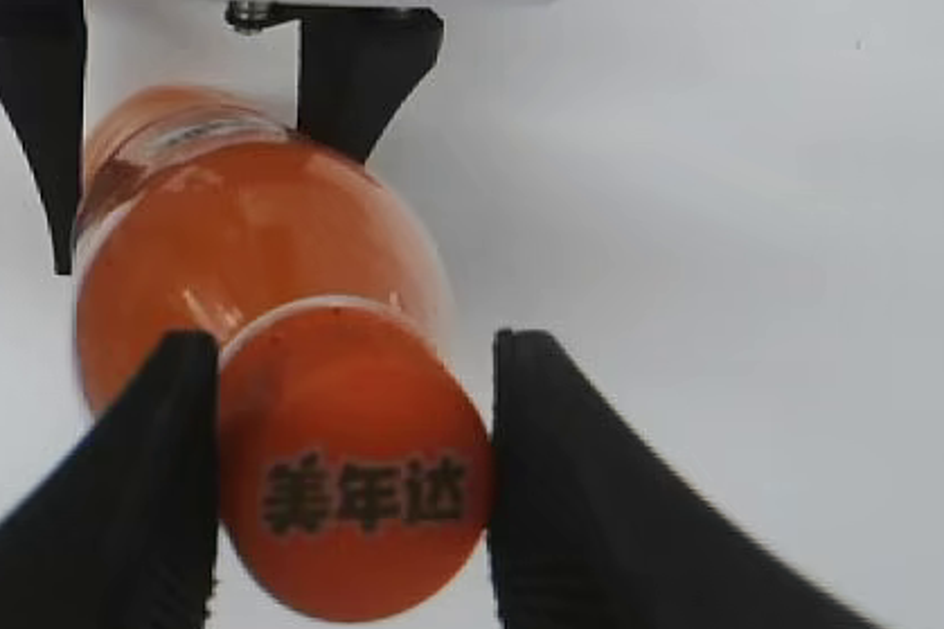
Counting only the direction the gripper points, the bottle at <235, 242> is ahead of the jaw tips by 3.5 centimeters.
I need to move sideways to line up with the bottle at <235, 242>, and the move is 1.6 centimeters to the left.
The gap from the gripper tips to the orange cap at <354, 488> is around 1.3 centimeters.
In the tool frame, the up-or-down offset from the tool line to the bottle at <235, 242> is 0.4 centimeters up.
